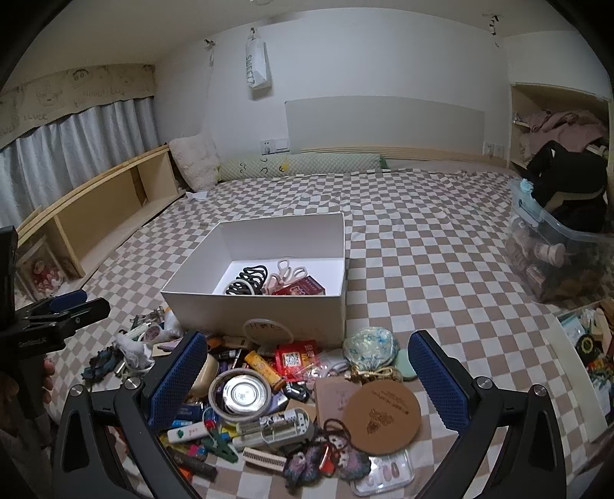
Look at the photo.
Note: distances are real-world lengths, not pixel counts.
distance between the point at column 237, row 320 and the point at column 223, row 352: 69 mm
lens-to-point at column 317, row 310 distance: 315 mm
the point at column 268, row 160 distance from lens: 1182 mm
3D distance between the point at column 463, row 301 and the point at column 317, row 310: 305 mm
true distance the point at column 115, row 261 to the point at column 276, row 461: 822 mm
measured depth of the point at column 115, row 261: 639 mm
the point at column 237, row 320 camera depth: 351 mm
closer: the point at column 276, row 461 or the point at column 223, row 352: the point at column 276, row 461
